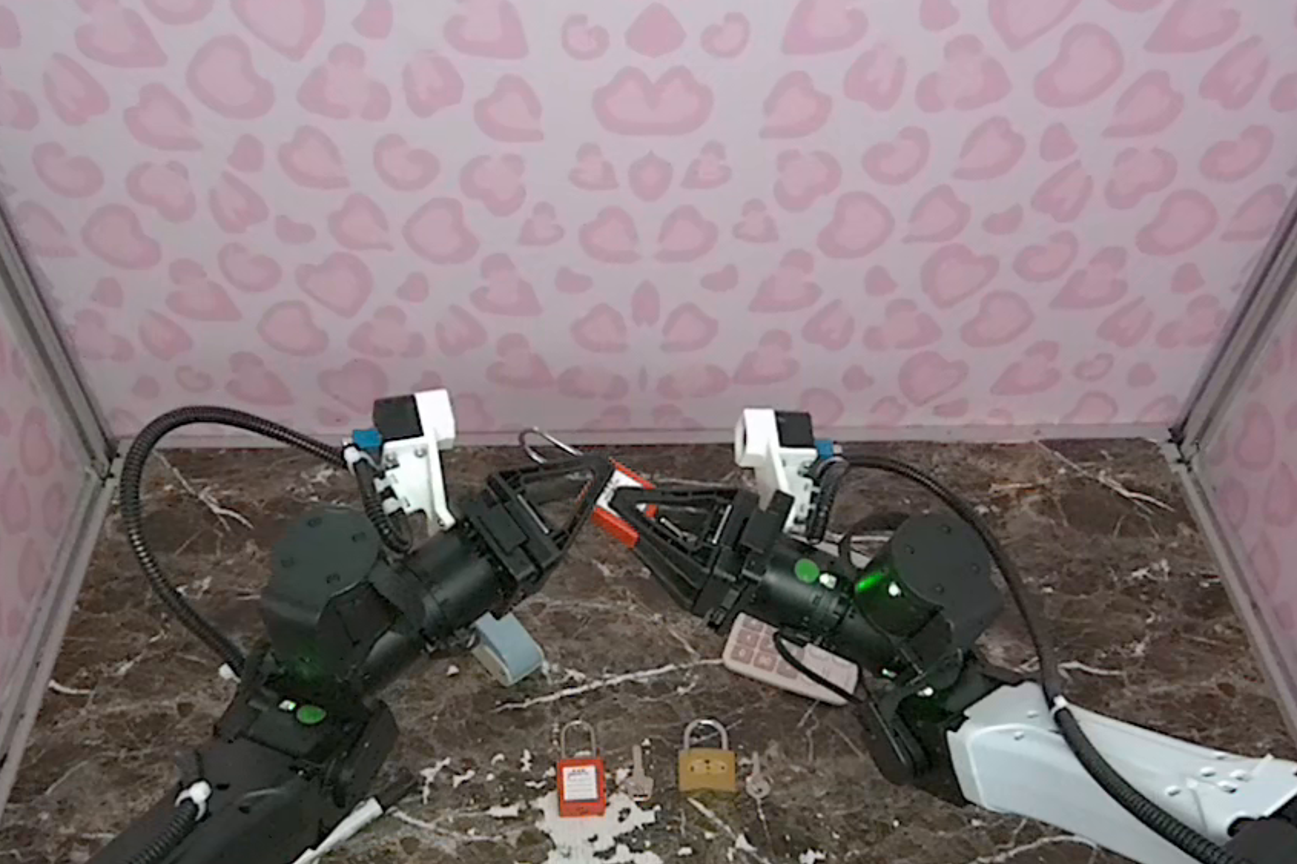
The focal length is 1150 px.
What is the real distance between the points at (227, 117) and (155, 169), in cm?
9.1
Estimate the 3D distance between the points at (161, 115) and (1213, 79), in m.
0.89
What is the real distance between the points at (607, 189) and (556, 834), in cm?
57.2
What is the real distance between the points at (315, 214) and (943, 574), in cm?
69.7
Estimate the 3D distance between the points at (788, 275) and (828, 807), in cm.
50.5
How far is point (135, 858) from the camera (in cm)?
50.8
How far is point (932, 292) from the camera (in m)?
1.13
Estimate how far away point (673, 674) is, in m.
1.04
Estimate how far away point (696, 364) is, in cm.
119.8
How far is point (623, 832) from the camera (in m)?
0.95
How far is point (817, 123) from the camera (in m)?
0.99
